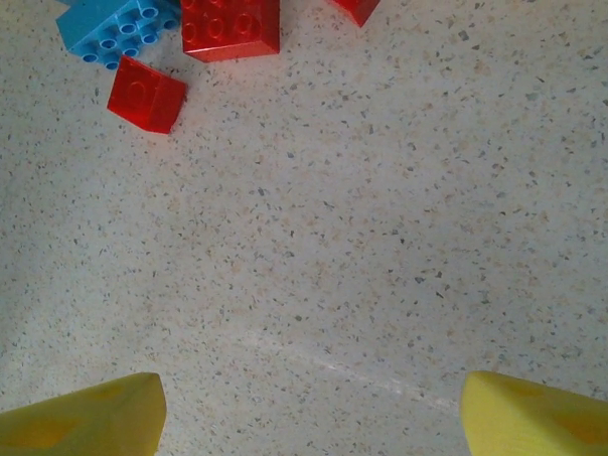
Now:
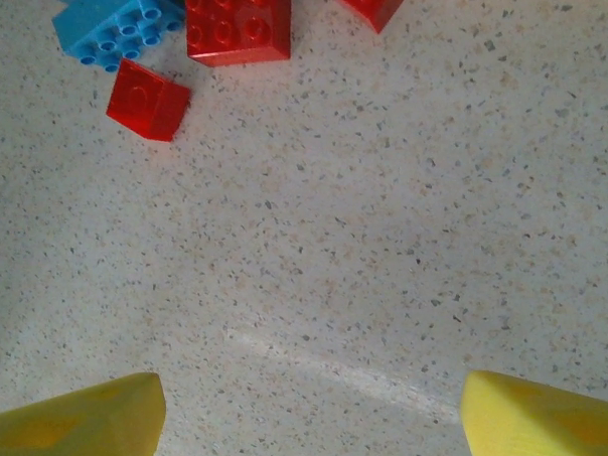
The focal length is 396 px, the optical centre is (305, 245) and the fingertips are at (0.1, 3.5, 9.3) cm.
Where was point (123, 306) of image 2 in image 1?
[124, 294]
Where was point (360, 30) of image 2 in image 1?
[344, 24]
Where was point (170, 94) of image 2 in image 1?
[167, 88]
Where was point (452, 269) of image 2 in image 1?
[434, 247]
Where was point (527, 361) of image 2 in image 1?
[507, 333]
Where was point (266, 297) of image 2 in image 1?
[260, 280]
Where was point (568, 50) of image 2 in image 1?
[535, 38]
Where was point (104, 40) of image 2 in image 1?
[104, 38]
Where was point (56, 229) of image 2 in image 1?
[60, 221]
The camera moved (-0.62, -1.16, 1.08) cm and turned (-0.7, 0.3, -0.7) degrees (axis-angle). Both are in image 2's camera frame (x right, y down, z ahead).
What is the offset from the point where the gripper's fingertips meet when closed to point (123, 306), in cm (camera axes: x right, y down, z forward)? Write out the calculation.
Match in image 1: (124, 294)
Lens distortion: small
Without the rotation = (124, 294) rotated by (0.7, -0.3, 0.7) degrees = (121, 287)
Shift in y = 287 − 306 = -19 px
Pixels from centre = 287 − 245 = 42 px
Depth = (focal length × move down − pixels from centre × move ahead) ÷ shift = (396 × (-1.16) − 42 × 1.08) ÷ (-19) = (-459.36 − 45.36) ÷ (-19) = -504.72 ÷ (-19) = 26.6 cm
Right of the camera = (x − centre x) × depth ÷ focal length = (123 − 305) × 26.6 ÷ 396 = -12.2 cm
Down from the camera = (y − centre y) × depth ÷ focal length = (306 − 245) × 26.6 ÷ 396 = 4.1 cm
Offset = (right, down, depth) − fingertips = (-12.2, 4.1, 26.6) − (0.1, 3.5, 9.3) = (-12.3, 0.6, 17.3) cm
If I closed now, would that point be between the fingertips? no
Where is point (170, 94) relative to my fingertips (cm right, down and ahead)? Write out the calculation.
Match in image 1: (167, 88)
Lens distortion: small
Without the rotation = (167, 88) rotated by (0.7, -0.3, 0.7) degrees = (166, 80)
Shift in y = 80 − 94 = -14 px
Pixels from centre = 80 − 245 = -165 px
Depth = (focal length × move down − pixels from centre × move ahead) ÷ shift = (396 × (-1.16) − (-165) × 1.08) ÷ (-14) = (-459.36 − (-178.2)) ÷ (-14) = -281.16 ÷ (-14) = 20.1 cm
Right of the camera = (x − centre x) × depth ÷ focal length = (170 − 305) × 20.1 ÷ 396 = -6.9 cm
Down from the camera = (y − centre y) × depth ÷ focal length = (94 − 245) × 20.1 ÷ 396 = -7.7 cm
Offset = (right, down, depth) − fingertips = (-6.9, -7.7, 20.1) − (0.1, 3.5, 9.3) = (-7.0, -11.2, 10.8) cm
If I closed now, would that point be between the fingertips? no
